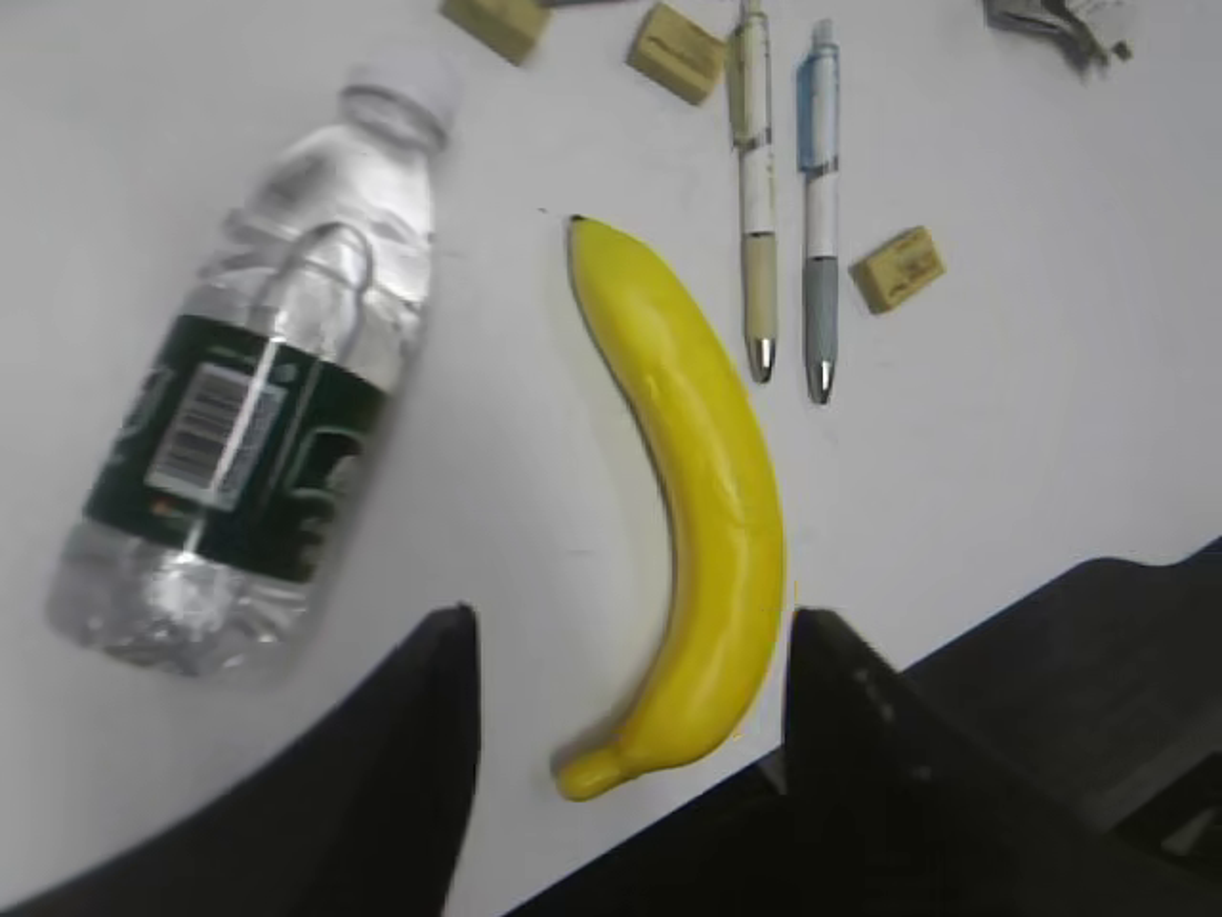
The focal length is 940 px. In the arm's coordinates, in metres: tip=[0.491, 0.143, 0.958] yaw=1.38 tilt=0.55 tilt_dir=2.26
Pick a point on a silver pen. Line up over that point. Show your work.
Silver pen: at (821, 67)
Where the gripper would land: (405, 559)
Error right in the picture ~ 0.149 m
Error up in the picture ~ 0.178 m
Picture right, in the arm's axes = (cos(yaw), sin(yaw)) = (cos(1.38), sin(1.38)) = (0.190, 0.982)
Picture up, in the arm's axes = (-sin(yaw), cos(yaw)) = (-0.982, 0.190)
Move = error right * picture right + error up * picture up = 0.149 * (0.190, 0.982) + 0.178 * (-0.982, 0.190) = (-0.146, 0.180) m
Target = tip + move = (0.491, 0.143) + (-0.146, 0.180) = (0.345, 0.323) m
Length of the move = sqrt((-0.146)**2 + 0.180**2) = 0.232 m
Lined up already (within 0.02 m)? 0.232 >= 0.02, so no
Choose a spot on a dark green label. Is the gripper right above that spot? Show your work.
Dark green label: at (235, 457)
Where the gripper would land: (405, 559)
Error right in the picture ~ -0.049 m
Error up in the picture ~ 0.030 m
Picture right, in the arm's axes = (cos(yaw), sin(yaw)) = (cos(1.38), sin(1.38)) = (0.190, 0.982)
Picture up, in the arm's axes = (-sin(yaw), cos(yaw)) = (-0.982, 0.190)
Move = error right * picture right + error up * picture up = -0.049 * (0.190, 0.982) + 0.030 * (-0.982, 0.190) = (-0.039, -0.042) m
Target = tip + move = (0.491, 0.143) + (-0.039, -0.042) = (0.452, 0.101) m
Length of the move = sqrt((-0.039)**2 + (-0.042)**2) = 0.057 m
Lined up (within 0.02 m)? 0.057 >= 0.02, so no
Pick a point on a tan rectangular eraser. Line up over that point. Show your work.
Tan rectangular eraser: at (673, 52)
Where the gripper would land: (405, 559)
Error right in the picture ~ 0.085 m
Error up in the picture ~ 0.170 m
Picture right, in the arm's axes = (cos(yaw), sin(yaw)) = (cos(1.38), sin(1.38)) = (0.190, 0.982)
Picture up, in the arm's axes = (-sin(yaw), cos(yaw)) = (-0.982, 0.190)
Move = error right * picture right + error up * picture up = 0.085 * (0.190, 0.982) + 0.170 * (-0.982, 0.190) = (-0.151, 0.116) m
Target = tip + move = (0.491, 0.143) + (-0.151, 0.116) = (0.340, 0.259) m
Length of the move = sqrt((-0.151)**2 + 0.116**2) = 0.190 m
Lined up already (within 0.02 m)? 0.190 >= 0.02, so no
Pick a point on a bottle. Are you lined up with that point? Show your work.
Bottle: at (193, 553)
Where the gripper would land: (405, 559)
Error right in the picture ~ -0.057 m
Error up in the picture ~ 0.008 m
Picture right, in the arm's axes = (cos(yaw), sin(yaw)) = (cos(1.38), sin(1.38)) = (0.190, 0.982)
Picture up, in the arm's axes = (-sin(yaw), cos(yaw)) = (-0.982, 0.190)
Move = error right * picture right + error up * picture up = -0.057 * (0.190, 0.982) + 0.008 * (-0.982, 0.190) = (-0.019, -0.054) m
Target = tip + move = (0.491, 0.143) + (-0.019, -0.054) = (0.472, 0.089) m
Length of the move = sqrt((-0.019)**2 + (-0.054)**2) = 0.057 m
Lined up (within 0.02 m)? 0.057 >= 0.02, so no
